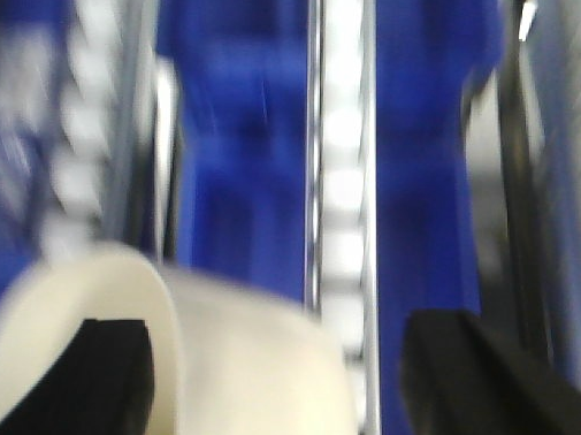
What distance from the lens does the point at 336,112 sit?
0.318m

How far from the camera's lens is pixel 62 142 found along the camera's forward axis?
32.7cm

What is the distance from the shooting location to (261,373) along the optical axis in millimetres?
167

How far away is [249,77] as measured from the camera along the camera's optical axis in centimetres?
71.4

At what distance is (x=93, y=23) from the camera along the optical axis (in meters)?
0.333

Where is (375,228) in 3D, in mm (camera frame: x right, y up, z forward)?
(45, -6, 307)

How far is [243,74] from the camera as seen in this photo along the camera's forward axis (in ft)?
2.315

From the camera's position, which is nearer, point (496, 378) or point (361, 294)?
point (496, 378)

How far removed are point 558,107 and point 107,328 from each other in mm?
308

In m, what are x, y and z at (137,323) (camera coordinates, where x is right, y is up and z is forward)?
(-0.029, -0.020, 0.108)

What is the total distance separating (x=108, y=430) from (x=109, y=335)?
2.5 centimetres

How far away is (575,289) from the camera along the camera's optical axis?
306 millimetres

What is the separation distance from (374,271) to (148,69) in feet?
0.716

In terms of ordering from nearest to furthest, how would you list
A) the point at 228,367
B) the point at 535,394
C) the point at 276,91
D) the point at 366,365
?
the point at 535,394 → the point at 228,367 → the point at 366,365 → the point at 276,91

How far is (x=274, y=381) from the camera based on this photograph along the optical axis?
6.74 inches

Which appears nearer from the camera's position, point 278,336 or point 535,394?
point 535,394

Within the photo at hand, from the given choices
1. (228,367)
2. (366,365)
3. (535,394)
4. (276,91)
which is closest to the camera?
(535,394)

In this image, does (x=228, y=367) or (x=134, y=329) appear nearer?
(x=134, y=329)

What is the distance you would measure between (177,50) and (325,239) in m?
0.453

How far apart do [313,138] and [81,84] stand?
0.453ft

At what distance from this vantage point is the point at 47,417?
0.082m

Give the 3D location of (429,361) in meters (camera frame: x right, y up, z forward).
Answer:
(0.024, -0.025, 0.099)

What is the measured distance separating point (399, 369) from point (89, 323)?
0.063m
